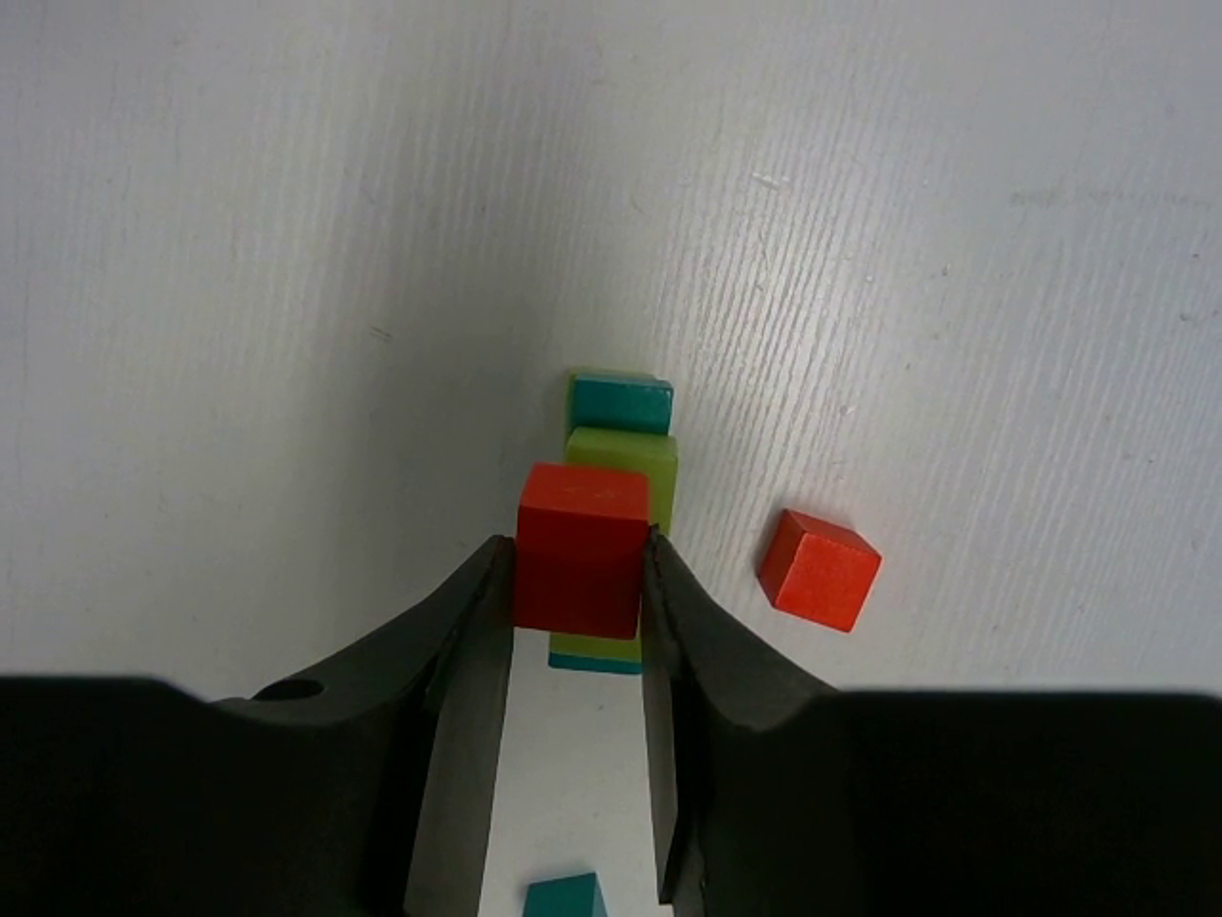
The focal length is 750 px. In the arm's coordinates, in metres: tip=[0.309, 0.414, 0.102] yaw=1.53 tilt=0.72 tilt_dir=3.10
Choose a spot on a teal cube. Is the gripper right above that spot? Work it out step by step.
Teal cube: pixel (604, 400)
Spot straight below the gripper: (579, 553)
Offset right in the picture ≈ 0.005 m
Offset up in the picture ≈ 0.027 m
Picture right, in the arm's axes = (cos(yaw), sin(yaw)) = (cos(1.53), sin(1.53)) = (0.041, 0.999)
Picture up, in the arm's axes = (-sin(yaw), cos(yaw)) = (-0.999, 0.041)
Move = offset right · picture right + offset up · picture up = 0.005 · (0.041, 0.999) + 0.027 · (-0.999, 0.041) = (-0.027, 0.006) m
Target = tip + move = (0.309, 0.414) + (-0.027, 0.006) = (0.282, 0.420) m
Length of the move = √((-0.027)² + 0.006²) = 0.028 m
Lined up (within 0.02 m)? 0.028 ≥ 0.02, so no
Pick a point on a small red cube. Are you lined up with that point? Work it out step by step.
Small red cube: pixel (583, 516)
Spot straight below the gripper: (579, 553)
Offset right in the picture ≈ 0.002 m
Offset up in the picture ≈ 0.010 m
Picture right, in the arm's axes = (cos(yaw), sin(yaw)) = (cos(1.53), sin(1.53)) = (0.041, 0.999)
Picture up, in the arm's axes = (-sin(yaw), cos(yaw)) = (-0.999, 0.041)
Move = offset right · picture right + offset up · picture up = 0.002 · (0.041, 0.999) + 0.010 · (-0.999, 0.041) = (-0.010, 0.002) m
Target = tip + move = (0.309, 0.414) + (-0.010, 0.002) = (0.299, 0.416) m
Length of the move = √((-0.010)² + 0.002²) = 0.010 m
Lined up (within 0.02 m)? 0.010 < 0.02, so yes
